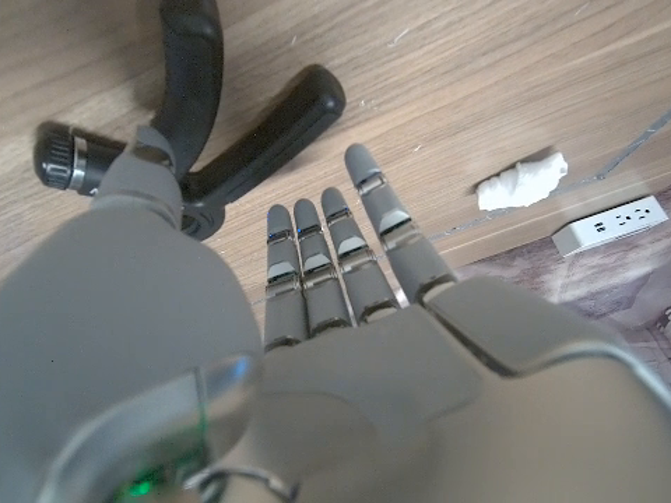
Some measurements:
* **the surface at (56, 224) compared to the strengthener near (276, 137), nearer:** the strengthener near (276, 137)
* **the surface at (605, 32) distance from viewpoint:** 19.3 cm
* **depth of the surface at (11, 120):** 11.9 cm
* **the surface at (569, 104) depth value:** 24.7 cm
